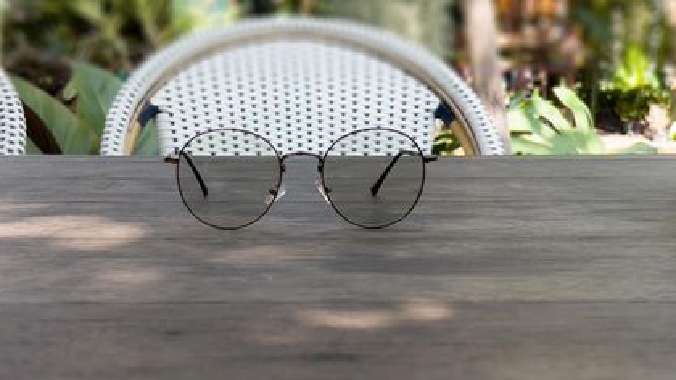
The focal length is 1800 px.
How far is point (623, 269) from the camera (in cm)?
84.7
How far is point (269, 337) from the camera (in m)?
0.745
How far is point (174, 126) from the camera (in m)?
1.405
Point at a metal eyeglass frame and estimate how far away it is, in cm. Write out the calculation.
Location: (284, 169)
Endpoints: (164, 160), (425, 173)
Span in pixels = √((425 - 164)² + (173 - 160)²) = 261 px
Physical span ≈ 13.6 cm
Depth = focal length × physical span / span in pixels = 1800 × 13.6 / 261 = 93.8 cm
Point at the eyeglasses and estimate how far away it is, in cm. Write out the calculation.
Location: (259, 174)
Endpoints: (179, 177), (424, 174)
Span in pixels = √((424 - 179)² + (177 - 174)²) = 245 px
Physical span ≈ 12.7 cm
Depth = focal length × physical span / span in pixels = 1800 × 12.7 / 245 = 93.3 cm
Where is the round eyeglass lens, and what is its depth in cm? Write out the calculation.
Location: (229, 177)
Endpoints: (177, 174), (280, 182)
Span in pixels = √((280 - 177)² + (182 - 174)²) = 103 px
Physical span ≈ 5.4 cm
Depth = focal length × physical span / span in pixels = 1800 × 5.4 / 103 = 94.4 cm
